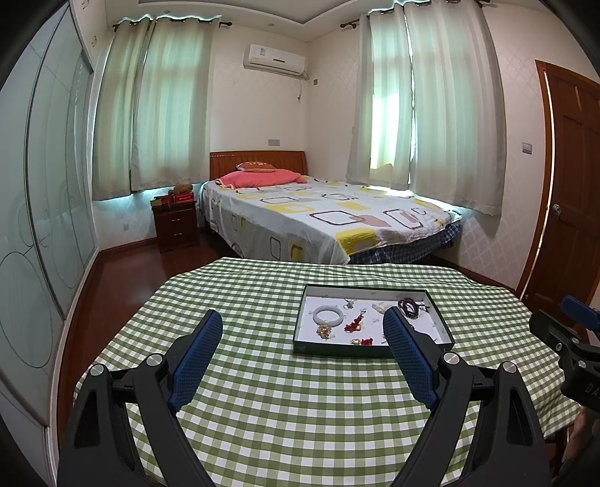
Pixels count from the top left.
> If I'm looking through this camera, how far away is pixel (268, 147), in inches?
110.2 in
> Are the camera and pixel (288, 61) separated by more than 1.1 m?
yep
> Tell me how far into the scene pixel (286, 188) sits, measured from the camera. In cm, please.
205.8 cm
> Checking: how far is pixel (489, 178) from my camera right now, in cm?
126.7 cm
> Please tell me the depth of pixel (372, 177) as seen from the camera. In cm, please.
218.8 cm
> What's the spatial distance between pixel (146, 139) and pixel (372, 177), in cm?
239.8 cm
